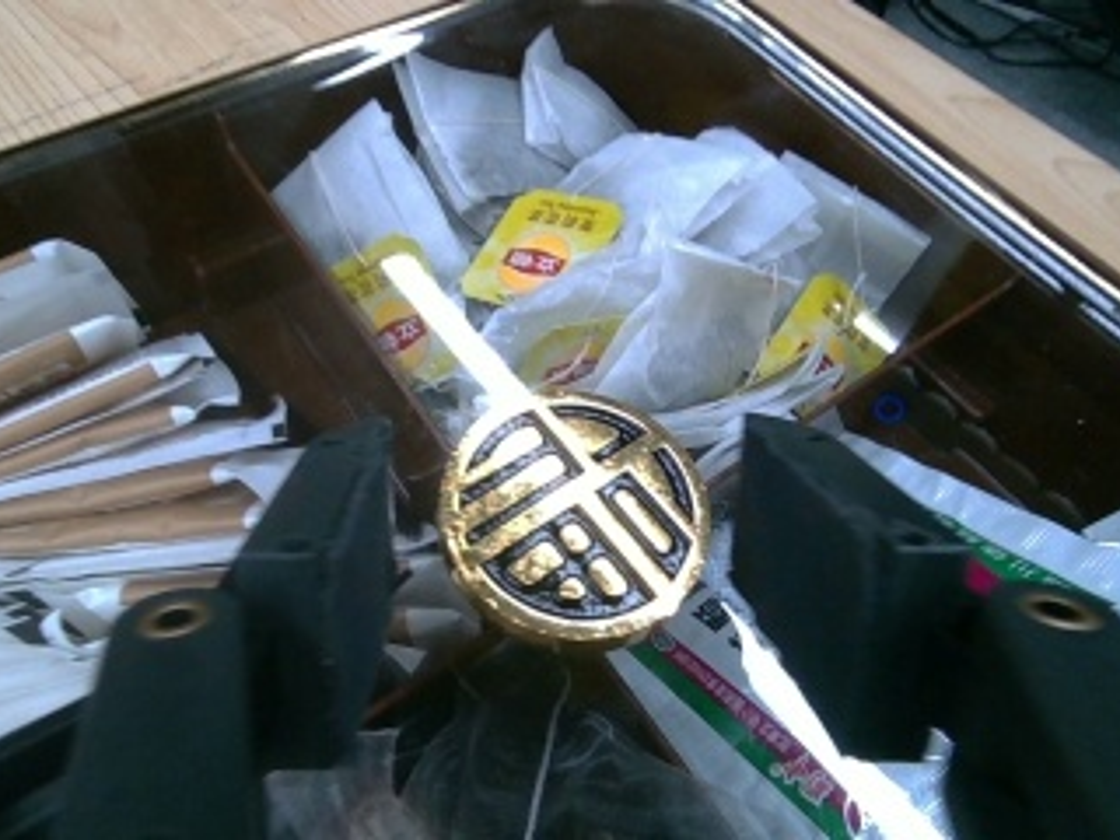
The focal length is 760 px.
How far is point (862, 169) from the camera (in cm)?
17.5
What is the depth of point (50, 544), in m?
0.12
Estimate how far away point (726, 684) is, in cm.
12.2
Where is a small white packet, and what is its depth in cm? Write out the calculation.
Location: (575, 117)
Endpoints: (524, 66), (595, 149)
Size in pixels = √((595 − 524)² + (149 − 66)²) = 109 px
Actual size ≈ 2.8 cm
Distance from the camera = focal length × actual size ÷ size in pixels = 760 × 2.8 ÷ 109 = 19.5 cm
